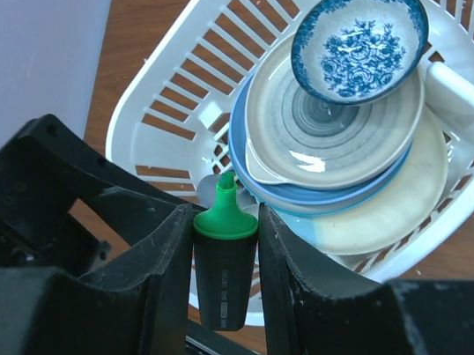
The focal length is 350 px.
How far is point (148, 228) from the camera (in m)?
0.21
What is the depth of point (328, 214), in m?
0.35
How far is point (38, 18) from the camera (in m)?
0.67
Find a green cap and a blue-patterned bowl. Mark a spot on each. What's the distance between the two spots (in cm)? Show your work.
Green cap: pixel (223, 222), depth ≈ 12.8 cm
Blue-patterned bowl: pixel (359, 42), depth ≈ 35.2 cm
Gap across the image ≈ 20.2 cm
Depth gap = 35.2 − 12.8 = 22.4 cm
Straight-line distance = √(gap across the image² + depth gap²) = √(20.2² + 22.4²) = 30.2 cm
